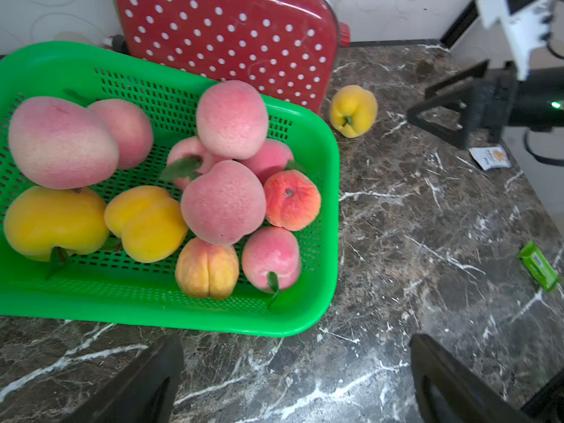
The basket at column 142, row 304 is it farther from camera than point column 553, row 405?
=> nope
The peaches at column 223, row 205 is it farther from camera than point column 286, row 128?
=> nope
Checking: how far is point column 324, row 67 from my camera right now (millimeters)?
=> 288 mm
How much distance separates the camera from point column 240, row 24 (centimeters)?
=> 24.8 cm
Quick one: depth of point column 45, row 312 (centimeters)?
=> 19.9 cm
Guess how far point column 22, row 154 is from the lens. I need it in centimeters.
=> 21.5 cm
